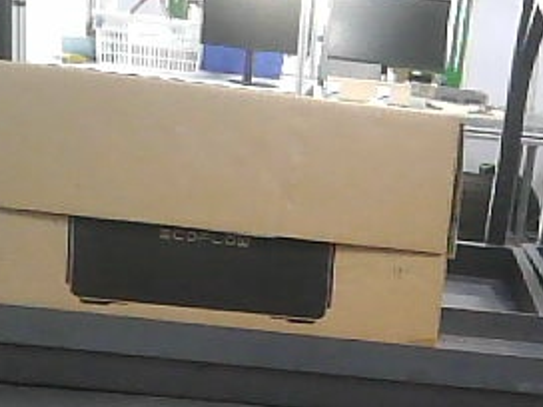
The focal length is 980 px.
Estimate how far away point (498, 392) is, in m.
0.960
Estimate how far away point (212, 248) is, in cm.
92.9
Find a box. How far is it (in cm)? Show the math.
Location: (106, 192)
Endpoints: (181, 321), (206, 85)
Size in pixels = √((206 − 181)² + (321 − 85)²) = 237 px
Actual size ≈ 22.1 cm
Depth = focal length × actual size ÷ size in pixels = 980 × 22.1 ÷ 237 = 91.4 cm
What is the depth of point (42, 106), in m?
0.881
